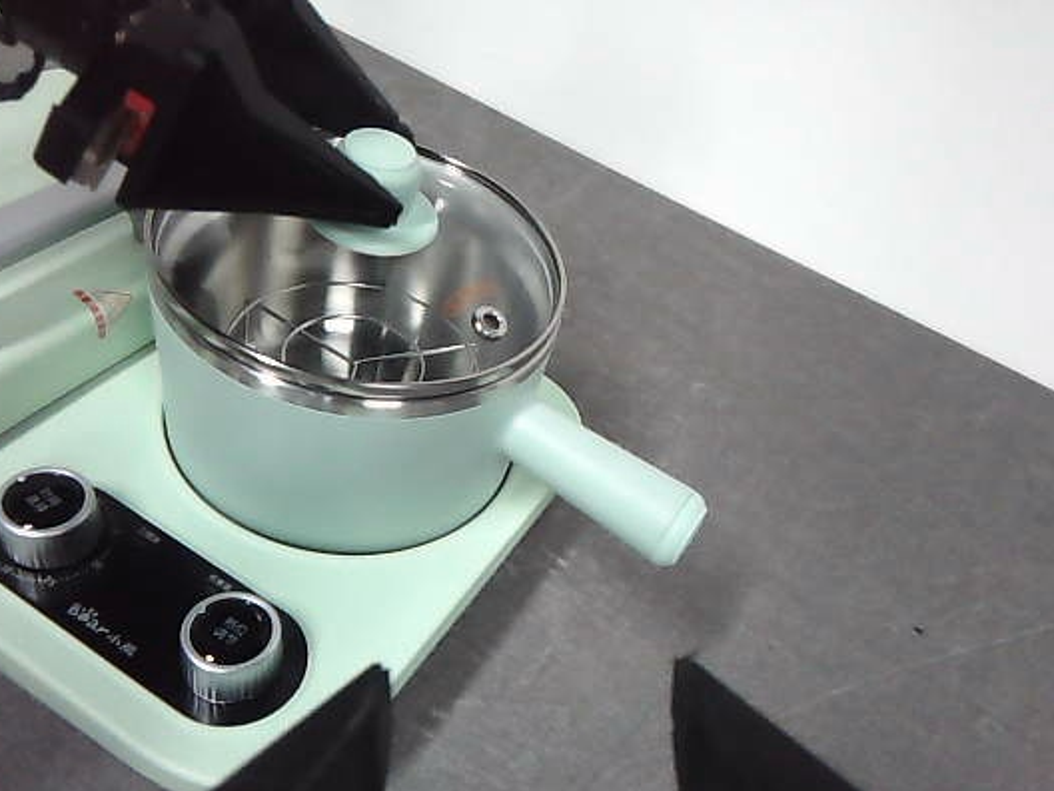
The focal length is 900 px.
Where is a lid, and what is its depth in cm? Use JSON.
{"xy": [266, 324], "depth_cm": 38.1}
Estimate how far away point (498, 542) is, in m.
0.388
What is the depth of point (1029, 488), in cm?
59.0
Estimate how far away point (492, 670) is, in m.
0.408
